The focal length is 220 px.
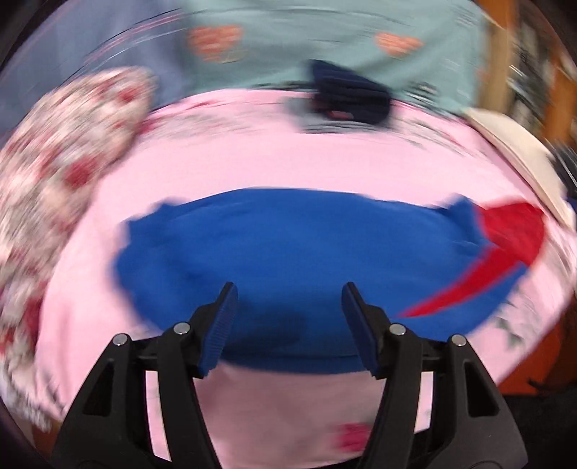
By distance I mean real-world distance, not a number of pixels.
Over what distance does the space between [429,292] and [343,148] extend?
302 millimetres

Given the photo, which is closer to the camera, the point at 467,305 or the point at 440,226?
the point at 467,305

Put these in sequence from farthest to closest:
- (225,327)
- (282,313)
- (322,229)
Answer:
(322,229) → (282,313) → (225,327)

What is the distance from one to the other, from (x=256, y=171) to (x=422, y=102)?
75.4 centimetres

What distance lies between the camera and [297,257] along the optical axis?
0.177 meters

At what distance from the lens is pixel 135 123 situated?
40.1 cm

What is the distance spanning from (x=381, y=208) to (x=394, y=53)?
2.193 ft

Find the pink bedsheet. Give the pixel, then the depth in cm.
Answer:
(252, 162), 33.8 cm

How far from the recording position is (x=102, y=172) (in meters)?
0.301

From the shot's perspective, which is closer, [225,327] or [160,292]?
[225,327]

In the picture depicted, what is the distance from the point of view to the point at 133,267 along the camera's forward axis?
155 millimetres

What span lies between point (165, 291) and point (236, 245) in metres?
0.068

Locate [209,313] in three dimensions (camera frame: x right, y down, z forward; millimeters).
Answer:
(-34, 37, 87)

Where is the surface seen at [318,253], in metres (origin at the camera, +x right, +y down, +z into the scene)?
(0.025, 0.020, 0.184)

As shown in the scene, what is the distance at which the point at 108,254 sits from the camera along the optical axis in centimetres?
19.6

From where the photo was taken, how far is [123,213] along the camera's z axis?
25.2 cm

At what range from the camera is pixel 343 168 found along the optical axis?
33.3 cm

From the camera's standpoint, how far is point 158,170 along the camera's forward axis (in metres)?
0.326
